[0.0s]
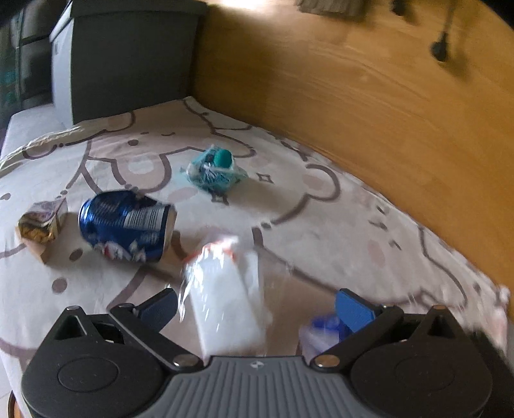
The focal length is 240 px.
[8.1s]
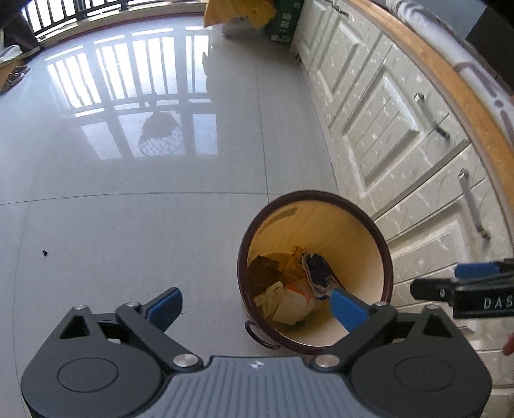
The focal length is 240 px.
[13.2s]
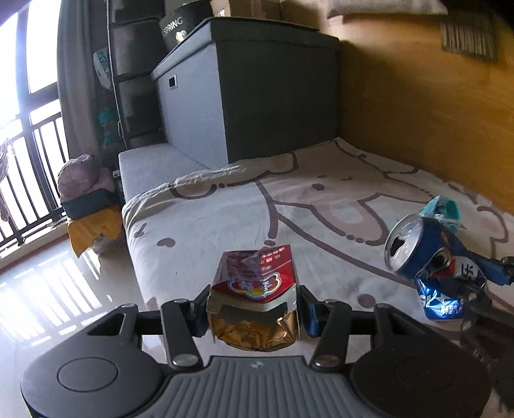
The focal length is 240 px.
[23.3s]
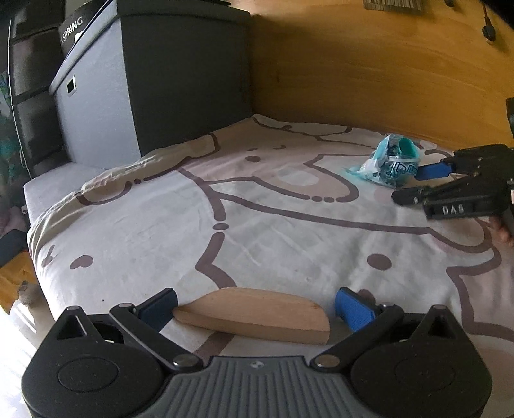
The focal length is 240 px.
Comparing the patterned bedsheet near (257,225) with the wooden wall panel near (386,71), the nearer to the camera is the patterned bedsheet.
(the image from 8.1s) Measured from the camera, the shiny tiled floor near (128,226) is 57.1 centimeters away.
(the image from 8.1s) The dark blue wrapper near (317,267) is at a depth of 49.6 centimeters.
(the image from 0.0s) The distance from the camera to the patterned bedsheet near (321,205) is 37.6 centimeters.
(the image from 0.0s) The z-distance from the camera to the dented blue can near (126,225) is 20.2 centimeters.
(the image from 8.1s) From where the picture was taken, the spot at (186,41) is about 93.7 centimeters away.
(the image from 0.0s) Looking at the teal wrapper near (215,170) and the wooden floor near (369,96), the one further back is the wooden floor.
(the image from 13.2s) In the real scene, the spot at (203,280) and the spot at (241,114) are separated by 36.3 centimeters, point to point.
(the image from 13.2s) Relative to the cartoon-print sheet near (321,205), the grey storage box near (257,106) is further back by 8.3 centimeters.
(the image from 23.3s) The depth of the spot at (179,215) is 24.7 centimeters.
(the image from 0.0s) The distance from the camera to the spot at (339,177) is 43.9 centimeters.
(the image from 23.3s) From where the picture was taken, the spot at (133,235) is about 22.1 centimeters away.
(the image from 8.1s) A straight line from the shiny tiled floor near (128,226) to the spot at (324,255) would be 49.6 centimeters long.
